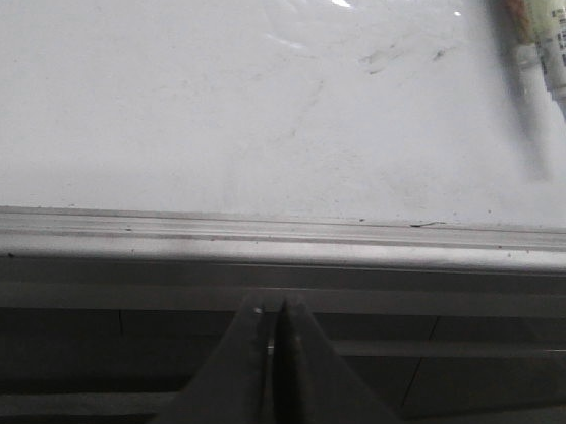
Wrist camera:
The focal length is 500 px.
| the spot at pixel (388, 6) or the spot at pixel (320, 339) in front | the spot at pixel (320, 339) |
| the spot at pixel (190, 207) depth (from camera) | 8in |
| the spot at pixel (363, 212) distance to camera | 8in |
